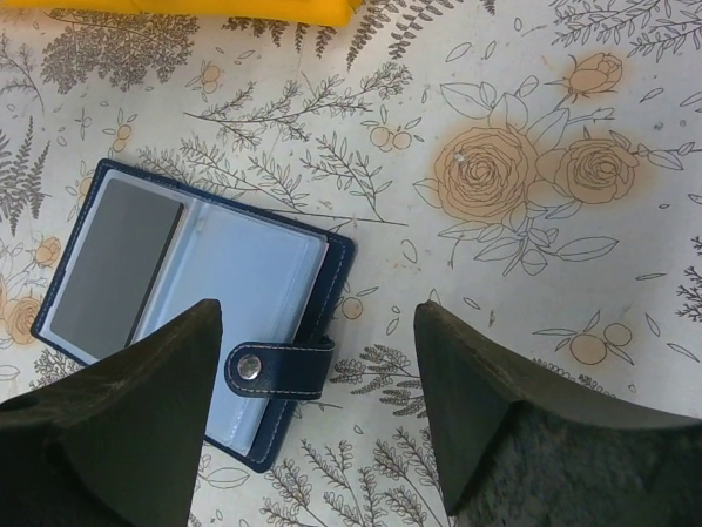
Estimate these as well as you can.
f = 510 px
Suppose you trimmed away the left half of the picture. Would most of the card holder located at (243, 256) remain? no
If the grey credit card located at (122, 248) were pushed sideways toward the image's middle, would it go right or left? right
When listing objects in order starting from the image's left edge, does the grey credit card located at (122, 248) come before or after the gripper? before
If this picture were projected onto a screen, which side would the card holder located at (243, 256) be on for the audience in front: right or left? left
